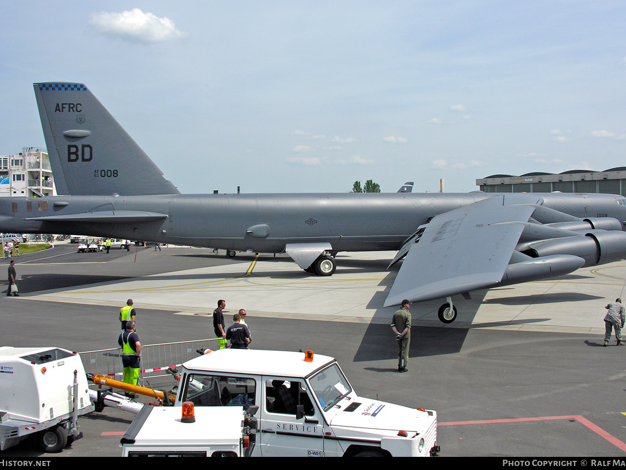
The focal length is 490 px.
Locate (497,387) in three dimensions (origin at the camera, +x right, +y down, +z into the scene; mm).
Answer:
(3786, 3120, 9873)

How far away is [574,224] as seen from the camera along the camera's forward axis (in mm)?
21201

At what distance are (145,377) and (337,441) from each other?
5.51 metres

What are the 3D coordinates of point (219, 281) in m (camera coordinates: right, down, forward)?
(-5.24, 2.59, 27.31)

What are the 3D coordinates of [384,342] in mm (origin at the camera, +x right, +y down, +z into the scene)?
(2022, 3032, 13611)

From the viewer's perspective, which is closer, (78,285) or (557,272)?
(557,272)

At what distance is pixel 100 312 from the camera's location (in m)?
18.9

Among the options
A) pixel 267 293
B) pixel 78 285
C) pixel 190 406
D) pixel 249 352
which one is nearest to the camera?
pixel 190 406

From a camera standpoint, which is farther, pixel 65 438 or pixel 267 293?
pixel 267 293

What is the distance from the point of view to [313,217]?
27255mm

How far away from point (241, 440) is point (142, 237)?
2148 centimetres

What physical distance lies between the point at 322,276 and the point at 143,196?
34.6ft

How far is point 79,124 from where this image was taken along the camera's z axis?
80.1 feet

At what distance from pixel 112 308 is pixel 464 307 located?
14.0 meters

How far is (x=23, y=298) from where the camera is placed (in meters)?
22.9

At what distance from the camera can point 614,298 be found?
1891 cm

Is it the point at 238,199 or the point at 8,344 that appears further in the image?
the point at 238,199

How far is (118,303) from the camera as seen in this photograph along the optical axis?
828 inches

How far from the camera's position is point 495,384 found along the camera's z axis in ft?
33.0

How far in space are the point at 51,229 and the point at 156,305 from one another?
794 centimetres

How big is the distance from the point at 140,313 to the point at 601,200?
25819 mm

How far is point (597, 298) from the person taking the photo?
19.2 metres

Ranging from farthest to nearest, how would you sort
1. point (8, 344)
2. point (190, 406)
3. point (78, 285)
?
point (78, 285)
point (8, 344)
point (190, 406)
